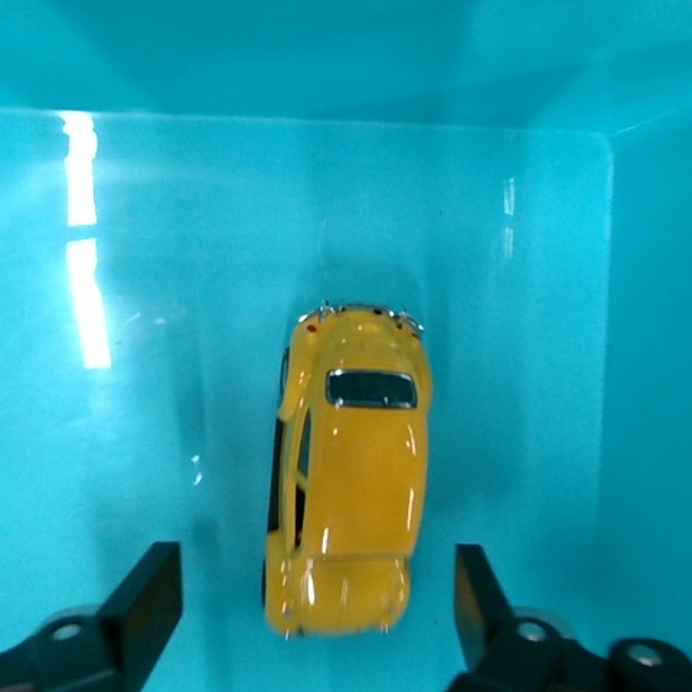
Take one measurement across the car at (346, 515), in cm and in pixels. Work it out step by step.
Physical span ≈ 9.4 cm
Edges: (337, 633), (362, 306)
Span in pixels = √((362 - 337)² + (633 - 306)²) = 328 px
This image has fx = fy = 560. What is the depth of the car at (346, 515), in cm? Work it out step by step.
Depth = focal length × physical span / span in pixels = 560 × 9.4 / 328 = 16.0 cm
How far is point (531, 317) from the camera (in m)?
0.201
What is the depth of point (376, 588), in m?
0.158
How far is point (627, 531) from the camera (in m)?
0.208
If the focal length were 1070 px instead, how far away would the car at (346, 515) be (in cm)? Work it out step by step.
Depth = focal length × physical span / span in pixels = 1070 × 9.4 / 328 = 30.7 cm
